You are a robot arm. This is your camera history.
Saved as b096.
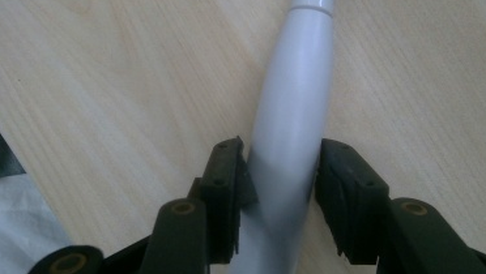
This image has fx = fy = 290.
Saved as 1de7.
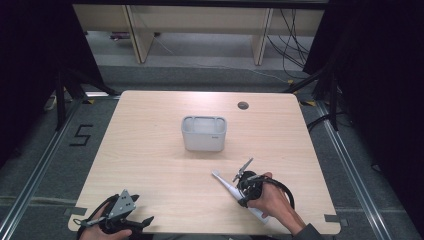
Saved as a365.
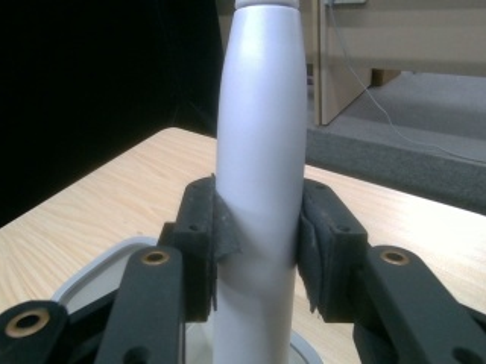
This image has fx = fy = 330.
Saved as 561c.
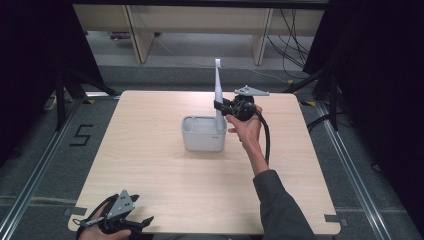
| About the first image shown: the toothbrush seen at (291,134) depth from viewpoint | 9 centimeters |
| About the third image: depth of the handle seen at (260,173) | 9 centimeters |
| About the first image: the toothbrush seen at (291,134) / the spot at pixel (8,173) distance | 22 centimeters |
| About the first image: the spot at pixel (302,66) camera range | 9 centimeters |
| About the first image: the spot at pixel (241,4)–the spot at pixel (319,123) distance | 6 centimeters |
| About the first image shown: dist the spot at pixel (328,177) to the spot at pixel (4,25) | 15 centimeters |
